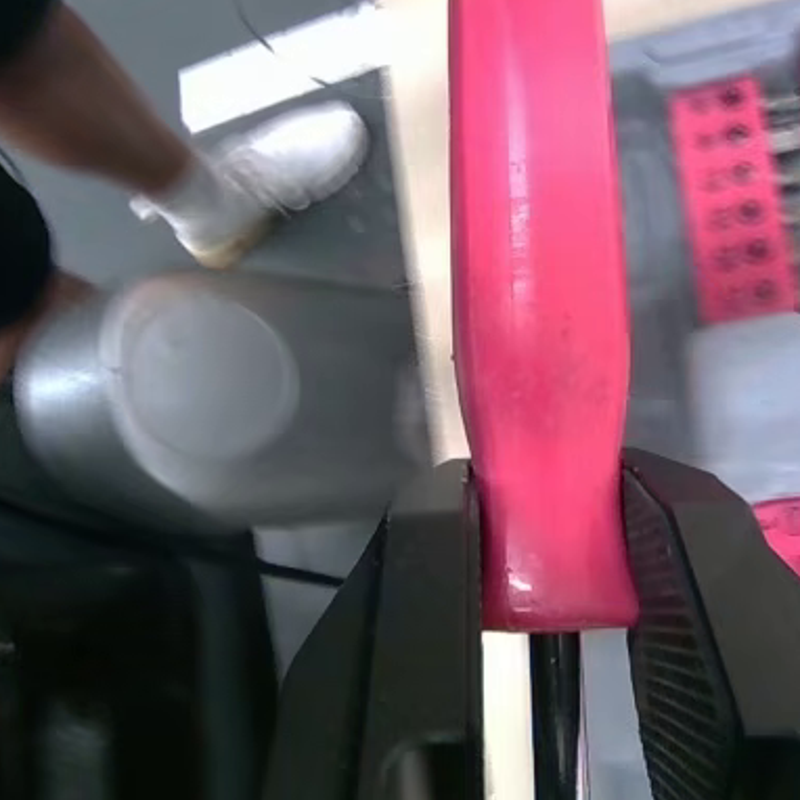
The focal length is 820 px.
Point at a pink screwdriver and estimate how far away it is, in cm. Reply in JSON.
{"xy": [539, 269], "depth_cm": 8.8}
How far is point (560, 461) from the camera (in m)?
0.09
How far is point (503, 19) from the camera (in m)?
0.09
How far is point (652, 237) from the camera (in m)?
0.16
